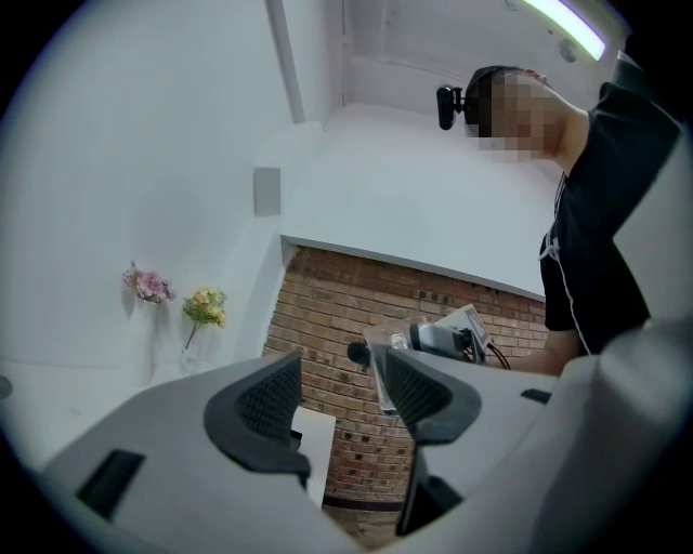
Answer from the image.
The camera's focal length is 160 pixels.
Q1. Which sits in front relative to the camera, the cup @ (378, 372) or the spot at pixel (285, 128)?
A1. The nearer one is the cup @ (378, 372).

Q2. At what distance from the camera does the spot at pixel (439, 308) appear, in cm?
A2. Approximately 77.1 centimetres.

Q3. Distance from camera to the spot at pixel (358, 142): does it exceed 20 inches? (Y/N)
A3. Y

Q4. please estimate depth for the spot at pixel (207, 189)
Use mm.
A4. Maybe 430 millimetres.

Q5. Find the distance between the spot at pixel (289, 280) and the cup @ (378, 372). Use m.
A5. Somewhere around 0.755 metres.

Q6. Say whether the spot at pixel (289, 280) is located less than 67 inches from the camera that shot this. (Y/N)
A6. Y

